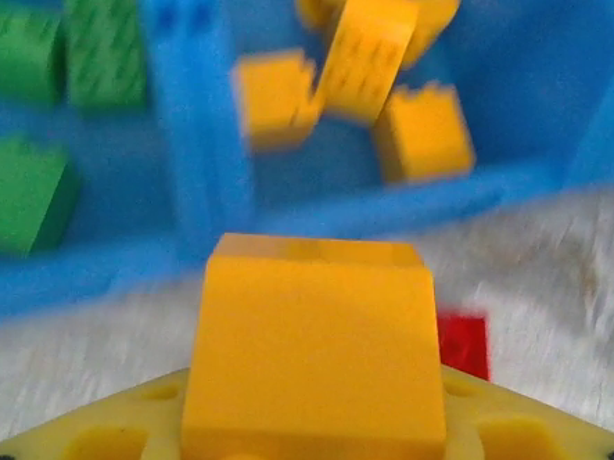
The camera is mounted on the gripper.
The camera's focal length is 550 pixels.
Which object has the greater depth, the spot at pixel (241, 216) or the spot at pixel (46, 220)? Reply in plain English.
The spot at pixel (46, 220), by depth.
I need to know which is nearer the camera, the spot at pixel (362, 7) or the spot at pixel (519, 252). Reply in plain English.
The spot at pixel (362, 7) is nearer the lens.
Find the depth of the spot at pixel (308, 126). Reply in plain English.
Somewhere near 24.4 centimeters.
how far is it the spot at pixel (46, 220) to the spot at pixel (362, 7)
Reply in plain English.
My estimate is 15.7 centimeters.
Tell me if the spot at pixel (14, 359) is nearer to the camera than 13 centimeters.
No
I'd like the distance from the camera to the spot at pixel (81, 75). Reply in plain English.
23.3 centimeters or so.
Estimate the real-world distance between the spot at pixel (81, 75) and the spot at pixel (519, 252). Reply in plain English.
I'd say 22.6 centimeters.
